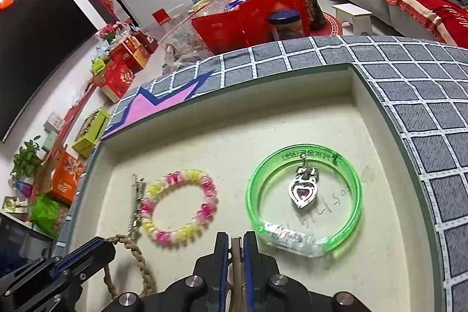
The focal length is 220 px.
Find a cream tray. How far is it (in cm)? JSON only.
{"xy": [204, 142], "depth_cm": 20.0}
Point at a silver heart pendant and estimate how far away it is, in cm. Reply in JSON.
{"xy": [302, 189], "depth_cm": 13.7}
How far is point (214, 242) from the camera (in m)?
0.149
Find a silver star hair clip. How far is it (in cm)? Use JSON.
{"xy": [136, 201], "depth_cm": 19.0}
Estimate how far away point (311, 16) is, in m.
0.540
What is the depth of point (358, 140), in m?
0.145
